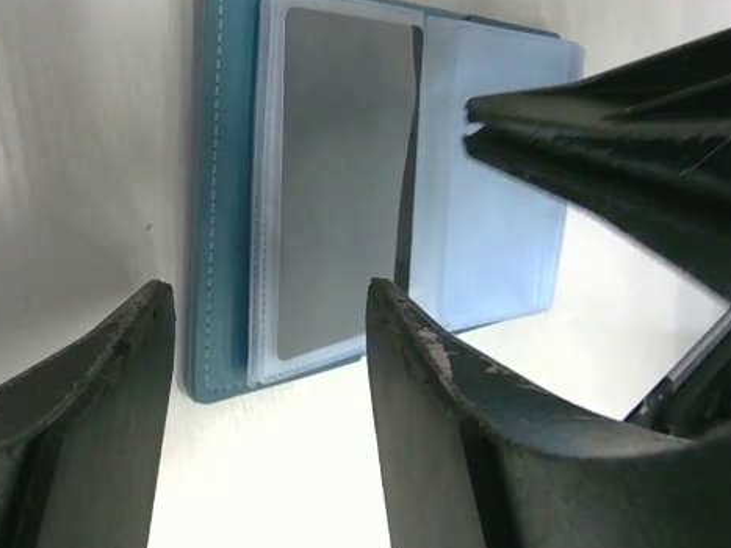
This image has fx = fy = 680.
Sideways distance, fingertips to the grey card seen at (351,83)?
[a] 2.1 centimetres right [b] 2.1 centimetres left

[a]

In gripper-forward terms, how far away is the grey card from the tips?
[a] 26.7 centimetres [b] 5.5 centimetres [c] 12.1 centimetres

[b]

